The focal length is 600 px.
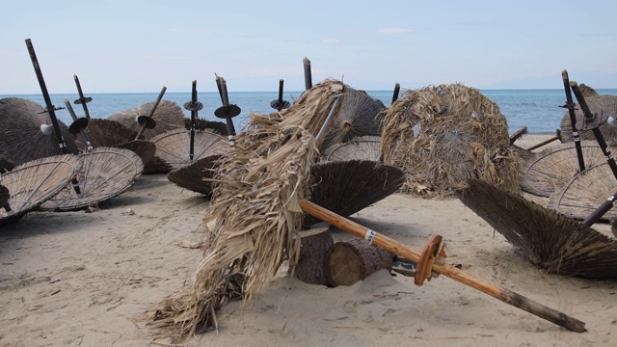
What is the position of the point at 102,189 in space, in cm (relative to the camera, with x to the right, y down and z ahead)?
(-242, 19, 702)

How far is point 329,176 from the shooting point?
457 centimetres

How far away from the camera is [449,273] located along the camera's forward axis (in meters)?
3.07

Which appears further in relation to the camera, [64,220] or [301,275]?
[64,220]

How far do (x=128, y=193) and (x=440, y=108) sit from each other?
422 centimetres

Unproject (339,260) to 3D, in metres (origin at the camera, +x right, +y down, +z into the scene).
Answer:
(0.20, 0.54, 3.73)

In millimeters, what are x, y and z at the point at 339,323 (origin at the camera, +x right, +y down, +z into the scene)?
(171, 816, 3252)

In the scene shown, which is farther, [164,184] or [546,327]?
[164,184]

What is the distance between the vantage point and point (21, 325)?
3.49 m

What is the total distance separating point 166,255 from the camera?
481cm

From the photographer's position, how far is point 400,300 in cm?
354

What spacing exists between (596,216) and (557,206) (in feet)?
3.81

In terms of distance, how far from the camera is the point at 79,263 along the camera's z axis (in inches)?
183

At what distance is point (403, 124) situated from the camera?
26.0ft

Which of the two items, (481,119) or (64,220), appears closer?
(64,220)

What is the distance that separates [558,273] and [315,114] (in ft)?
6.73

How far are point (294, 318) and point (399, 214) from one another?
122 inches

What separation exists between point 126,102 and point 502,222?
194 ft

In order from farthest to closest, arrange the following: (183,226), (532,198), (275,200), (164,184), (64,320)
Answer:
(164,184) > (532,198) > (183,226) > (64,320) > (275,200)

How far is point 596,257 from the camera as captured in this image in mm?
3701

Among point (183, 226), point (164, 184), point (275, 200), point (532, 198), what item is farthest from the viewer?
point (164, 184)

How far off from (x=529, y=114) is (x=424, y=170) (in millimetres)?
30018

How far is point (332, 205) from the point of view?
498 cm
